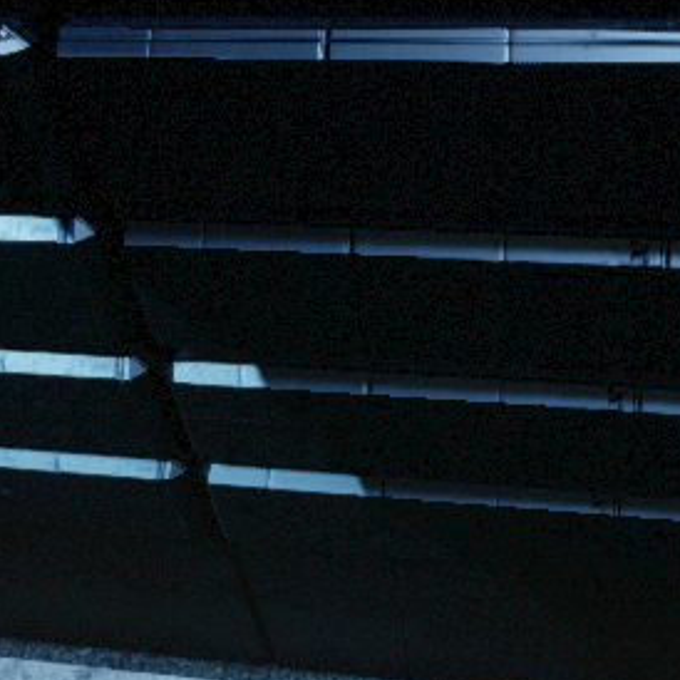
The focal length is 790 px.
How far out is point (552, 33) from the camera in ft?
10.2

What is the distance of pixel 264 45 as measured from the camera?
3.40 m

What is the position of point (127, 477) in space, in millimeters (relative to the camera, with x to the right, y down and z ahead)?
(-1402, 949, 5534)

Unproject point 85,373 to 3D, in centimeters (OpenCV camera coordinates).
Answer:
(-149, 22, 494)

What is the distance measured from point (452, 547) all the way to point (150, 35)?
11.8 feet

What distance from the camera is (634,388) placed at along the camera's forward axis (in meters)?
4.18

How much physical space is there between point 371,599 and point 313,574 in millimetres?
519

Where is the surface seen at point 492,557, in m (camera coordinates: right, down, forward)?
(1.06, 1.50, 5.28)

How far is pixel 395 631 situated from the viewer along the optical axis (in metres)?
6.59

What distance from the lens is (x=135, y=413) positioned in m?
5.07

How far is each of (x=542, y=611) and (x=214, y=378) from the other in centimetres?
322

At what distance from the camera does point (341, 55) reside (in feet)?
10.9

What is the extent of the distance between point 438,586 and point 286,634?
5.55 feet

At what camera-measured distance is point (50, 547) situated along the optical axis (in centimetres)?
677

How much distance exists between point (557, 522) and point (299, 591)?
249 centimetres

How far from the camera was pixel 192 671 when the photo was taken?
7.61m

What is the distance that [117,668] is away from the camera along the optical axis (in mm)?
7747

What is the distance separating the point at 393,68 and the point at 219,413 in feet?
7.97
